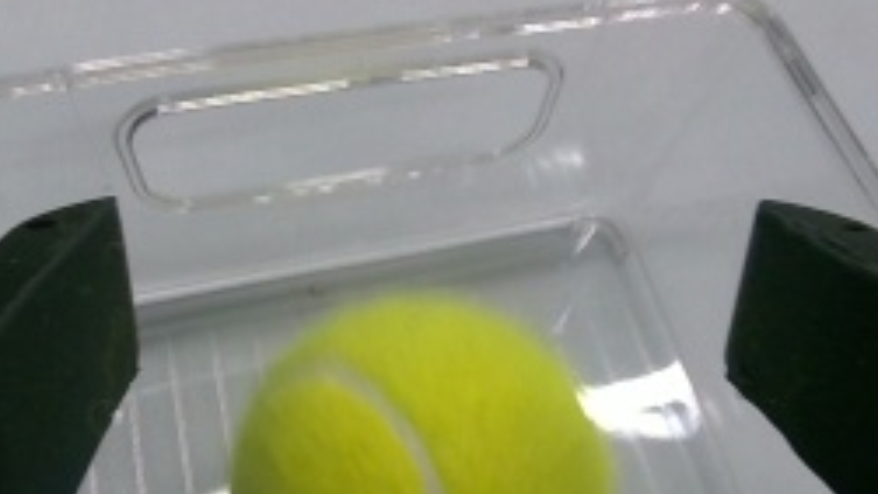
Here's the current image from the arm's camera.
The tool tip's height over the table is 7.7 cm.
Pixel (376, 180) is 2.8 cm above the table.
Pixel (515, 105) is 3.1 cm above the table.
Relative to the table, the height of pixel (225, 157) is 3.1 cm.
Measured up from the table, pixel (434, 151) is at 2.9 cm.
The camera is 17.2 cm above the table.
